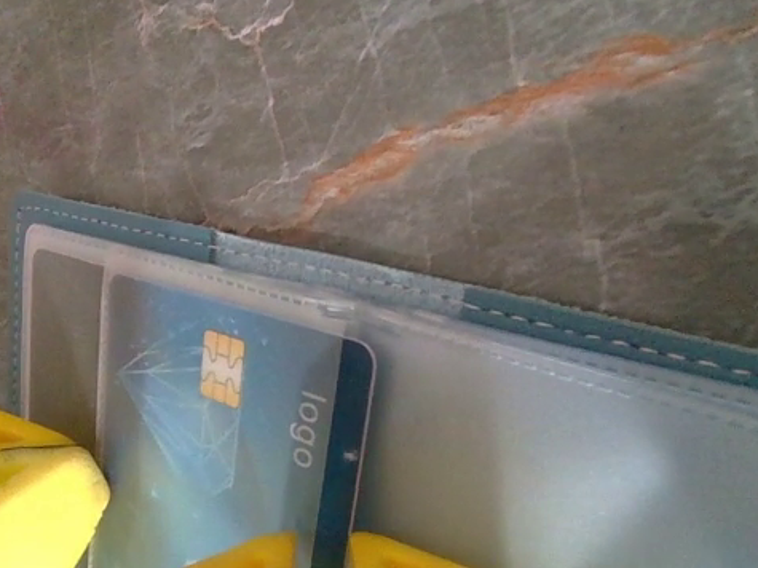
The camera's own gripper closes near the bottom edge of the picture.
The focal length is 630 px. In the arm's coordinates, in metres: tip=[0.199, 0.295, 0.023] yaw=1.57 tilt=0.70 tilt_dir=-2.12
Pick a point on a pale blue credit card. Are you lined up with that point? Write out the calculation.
Pale blue credit card: pixel (230, 431)
Where the gripper would land, going straight down: (330, 561)
Error right in the picture ≈ -0.020 m
Error up in the picture ≈ 0.018 m
Picture right, in the arm's axes = (cos(yaw), sin(yaw)) = (cos(1.57), sin(1.57)) = (0.001, 1.000)
Picture up, in the arm's axes = (-sin(yaw), cos(yaw)) = (-1.000, 0.001)
Move = error right × picture right + error up × picture up = -0.020 × (0.001, 1.000) + 0.018 × (-1.000, 0.001) = (-0.018, -0.020) m
Target = tip + move = (0.199, 0.295) + (-0.018, -0.020) = (0.181, 0.275) m
Length of the move = √((-0.018)² + (-0.020)²) = 0.027 m
Lined up (within 0.02 m)? 0.027 ≥ 0.02, so no
